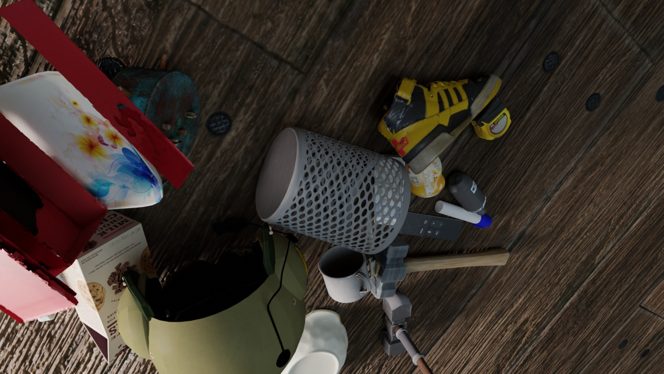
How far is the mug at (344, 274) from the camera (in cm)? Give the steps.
Edges: (343, 247), (343, 303)
Actual size parallel to the image plane ≈ 9.9 cm
Size in pixels = 303 − 247 = 56 px
Focal length ≈ 480 px
Depth = focal length × actual size / size in pixels = 480 × 9.9 / 56 = 84.9 cm
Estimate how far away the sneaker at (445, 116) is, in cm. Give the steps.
Edges: (497, 76), (408, 168)
Actual size parallel to the image plane ≈ 20.1 cm
Size in pixels = √((497 − 408)² + (168 − 76)²) = 128 px
Depth = focal length × actual size / size in pixels = 480 × 20.1 / 128 = 75.4 cm
